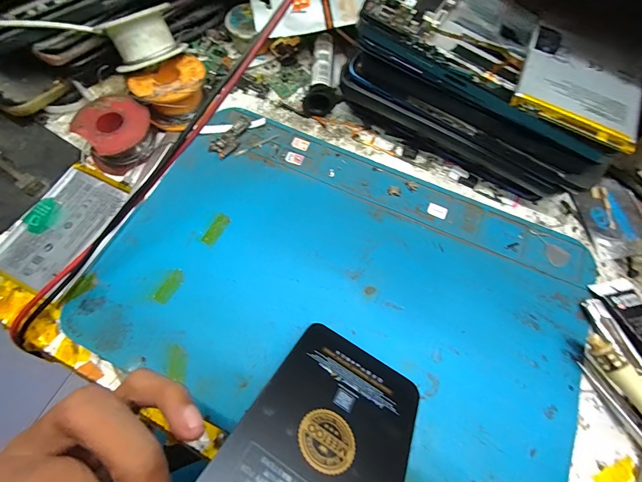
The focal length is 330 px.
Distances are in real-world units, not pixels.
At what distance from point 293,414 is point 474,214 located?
0.176 m

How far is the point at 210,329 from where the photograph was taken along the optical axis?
0.650 ft

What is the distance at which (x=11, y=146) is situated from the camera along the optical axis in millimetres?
242

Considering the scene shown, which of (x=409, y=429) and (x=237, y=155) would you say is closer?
(x=409, y=429)

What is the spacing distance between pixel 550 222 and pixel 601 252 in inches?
1.44

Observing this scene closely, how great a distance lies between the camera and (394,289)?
8.20 inches

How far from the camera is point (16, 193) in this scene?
0.748 feet

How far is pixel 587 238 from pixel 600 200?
3.1 cm

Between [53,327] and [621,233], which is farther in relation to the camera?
[621,233]

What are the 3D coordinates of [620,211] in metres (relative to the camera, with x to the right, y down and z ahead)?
(0.210, -0.021, 0.229)

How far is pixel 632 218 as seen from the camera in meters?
0.227

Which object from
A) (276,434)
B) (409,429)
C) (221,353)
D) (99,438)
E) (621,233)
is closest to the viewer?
(99,438)

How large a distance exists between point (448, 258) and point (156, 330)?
19.0 centimetres

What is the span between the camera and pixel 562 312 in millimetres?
205

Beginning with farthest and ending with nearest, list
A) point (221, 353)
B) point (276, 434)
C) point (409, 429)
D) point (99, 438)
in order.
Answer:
1. point (221, 353)
2. point (409, 429)
3. point (276, 434)
4. point (99, 438)

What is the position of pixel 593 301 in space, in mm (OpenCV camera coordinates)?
(170, 37, 203)

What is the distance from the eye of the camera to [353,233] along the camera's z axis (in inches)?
8.77

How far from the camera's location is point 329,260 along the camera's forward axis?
0.708 ft

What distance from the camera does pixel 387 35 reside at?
0.187 meters

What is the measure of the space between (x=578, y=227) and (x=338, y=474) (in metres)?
0.226

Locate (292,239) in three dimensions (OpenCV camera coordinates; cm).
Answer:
(-1.9, -0.1, 22.1)

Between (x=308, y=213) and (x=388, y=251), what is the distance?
61 millimetres
